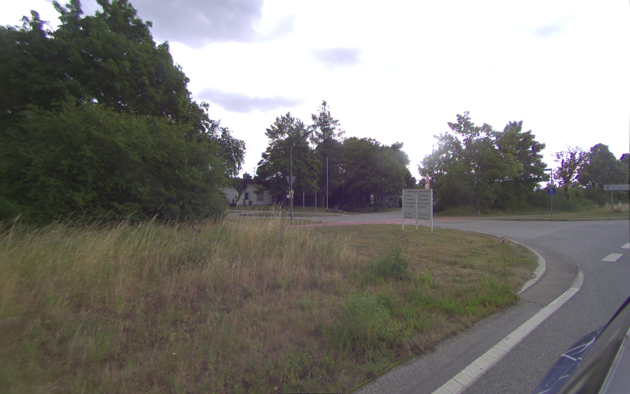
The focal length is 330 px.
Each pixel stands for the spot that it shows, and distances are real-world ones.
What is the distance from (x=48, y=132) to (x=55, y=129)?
1.71m

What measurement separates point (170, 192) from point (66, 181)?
3193 millimetres

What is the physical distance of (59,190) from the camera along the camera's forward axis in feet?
34.5

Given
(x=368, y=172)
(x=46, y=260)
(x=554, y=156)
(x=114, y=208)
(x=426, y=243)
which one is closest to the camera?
(x=46, y=260)

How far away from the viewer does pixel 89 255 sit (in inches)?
234

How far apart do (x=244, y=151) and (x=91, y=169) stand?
12.6m

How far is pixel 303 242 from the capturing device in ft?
27.1

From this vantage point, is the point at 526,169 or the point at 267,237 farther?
the point at 526,169

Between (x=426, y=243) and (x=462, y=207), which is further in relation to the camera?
(x=462, y=207)

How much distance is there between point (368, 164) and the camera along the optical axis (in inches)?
2237

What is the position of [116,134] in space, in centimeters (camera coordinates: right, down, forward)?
(-679, -199, 1139)

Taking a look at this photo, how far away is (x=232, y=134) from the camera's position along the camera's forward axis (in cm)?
2166

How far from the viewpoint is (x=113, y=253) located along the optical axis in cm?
642

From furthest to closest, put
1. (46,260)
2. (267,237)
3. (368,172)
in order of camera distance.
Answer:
(368,172) → (267,237) → (46,260)

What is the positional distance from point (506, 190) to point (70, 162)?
38.0 metres

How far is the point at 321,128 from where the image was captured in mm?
47979

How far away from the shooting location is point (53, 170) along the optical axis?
34.4 ft

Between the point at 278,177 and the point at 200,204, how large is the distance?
21.1 m

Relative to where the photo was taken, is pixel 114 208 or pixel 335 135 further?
pixel 335 135

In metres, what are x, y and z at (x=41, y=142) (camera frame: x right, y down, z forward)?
(-8.25, -1.50, 9.98)

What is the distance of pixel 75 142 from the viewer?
33.1ft

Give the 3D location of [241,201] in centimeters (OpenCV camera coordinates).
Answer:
(-1161, 125, 5467)

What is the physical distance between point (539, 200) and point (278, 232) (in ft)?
132
